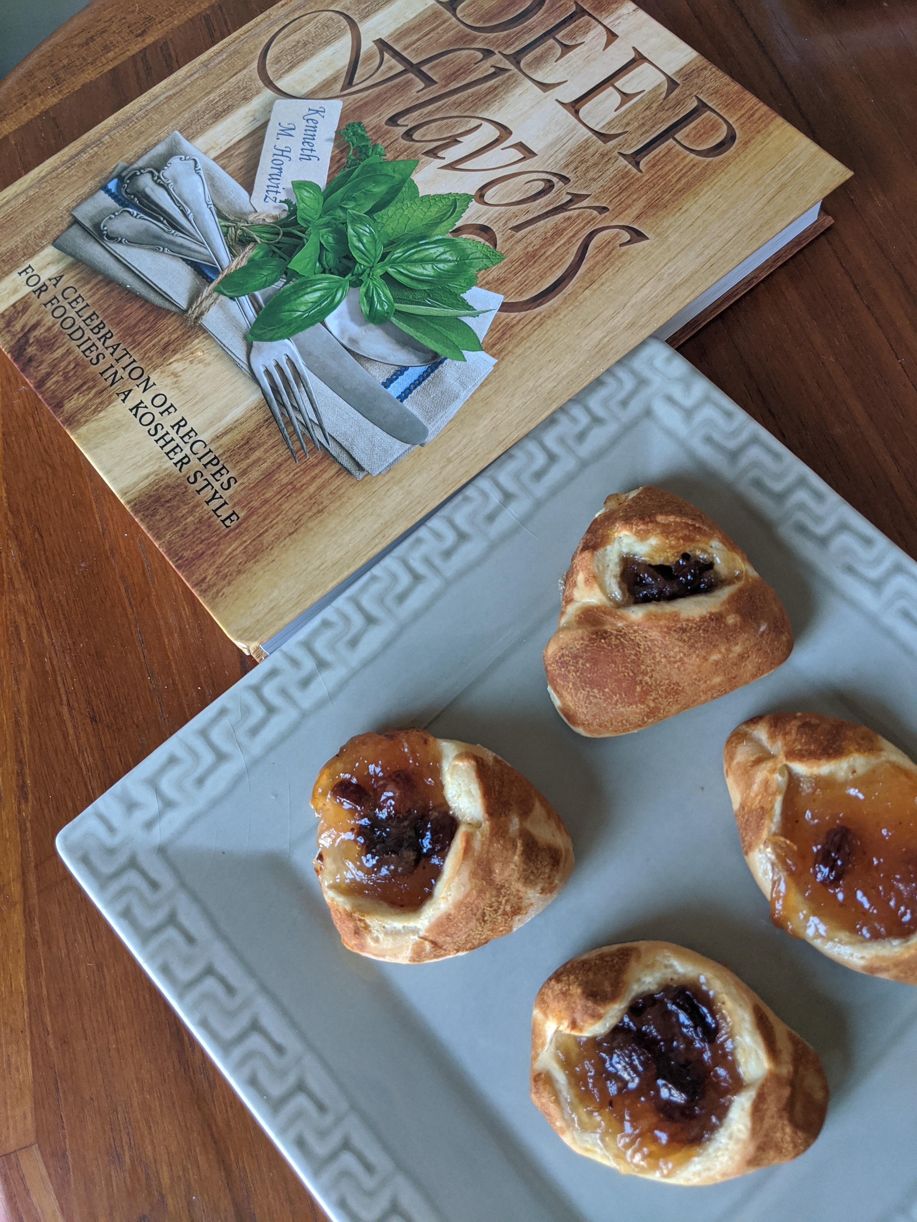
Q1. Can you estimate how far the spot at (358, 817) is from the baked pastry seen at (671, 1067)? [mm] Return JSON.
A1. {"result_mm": 120}

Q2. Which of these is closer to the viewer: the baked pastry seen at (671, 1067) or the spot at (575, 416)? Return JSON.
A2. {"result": "baked pastry seen at (671, 1067)"}

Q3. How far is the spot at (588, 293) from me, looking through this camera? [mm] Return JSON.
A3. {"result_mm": 410}

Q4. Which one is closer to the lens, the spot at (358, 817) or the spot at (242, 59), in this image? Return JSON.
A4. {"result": "spot at (358, 817)"}

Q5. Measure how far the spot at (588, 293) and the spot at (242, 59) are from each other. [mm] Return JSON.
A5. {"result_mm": 173}

